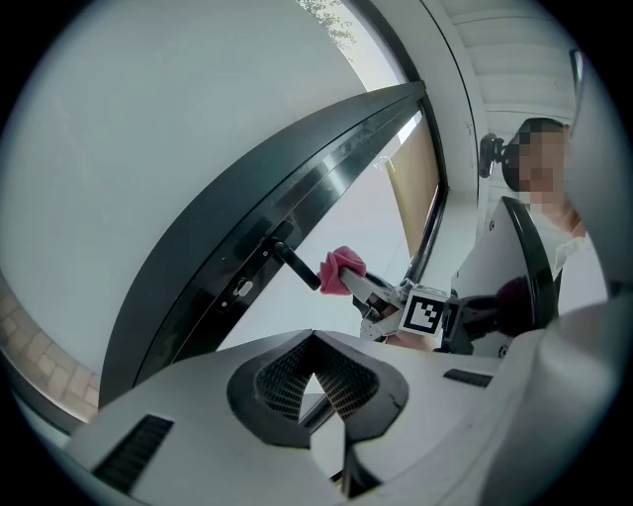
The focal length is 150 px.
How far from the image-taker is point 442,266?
834 mm

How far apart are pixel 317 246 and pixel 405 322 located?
23.8cm

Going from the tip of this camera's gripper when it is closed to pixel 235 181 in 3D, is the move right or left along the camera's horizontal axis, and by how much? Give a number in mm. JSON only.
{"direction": "left", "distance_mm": 118}

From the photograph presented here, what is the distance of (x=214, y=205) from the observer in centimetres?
16.6

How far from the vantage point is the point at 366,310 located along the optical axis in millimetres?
255

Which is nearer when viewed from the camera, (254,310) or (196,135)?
(196,135)

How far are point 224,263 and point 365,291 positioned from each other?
22.8 cm

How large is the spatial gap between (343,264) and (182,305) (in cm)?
26.9

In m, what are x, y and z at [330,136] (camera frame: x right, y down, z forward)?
(0.027, -0.220, 0.255)

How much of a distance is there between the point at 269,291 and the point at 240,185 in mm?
207

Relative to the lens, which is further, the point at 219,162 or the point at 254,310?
the point at 254,310

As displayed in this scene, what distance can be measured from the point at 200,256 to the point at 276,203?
132mm

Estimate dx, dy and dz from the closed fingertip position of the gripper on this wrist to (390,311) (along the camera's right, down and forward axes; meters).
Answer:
(0.112, 0.052, 0.110)

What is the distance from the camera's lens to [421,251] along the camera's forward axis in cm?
90.1

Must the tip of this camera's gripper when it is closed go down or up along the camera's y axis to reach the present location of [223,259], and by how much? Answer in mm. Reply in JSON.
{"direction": "up", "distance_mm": 37}

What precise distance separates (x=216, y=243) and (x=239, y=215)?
1.91 inches

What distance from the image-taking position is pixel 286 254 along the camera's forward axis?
23.8 cm

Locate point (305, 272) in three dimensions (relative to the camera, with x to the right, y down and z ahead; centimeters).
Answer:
(-2.0, 4.1, 24.8)

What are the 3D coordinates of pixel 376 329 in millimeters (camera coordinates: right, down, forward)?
(101, 140, 228)

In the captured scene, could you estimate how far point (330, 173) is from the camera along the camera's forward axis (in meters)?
0.28

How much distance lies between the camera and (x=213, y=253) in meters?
0.17

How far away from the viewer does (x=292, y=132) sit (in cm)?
21.8

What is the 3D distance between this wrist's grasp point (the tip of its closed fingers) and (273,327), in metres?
0.26

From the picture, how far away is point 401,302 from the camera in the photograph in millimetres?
212
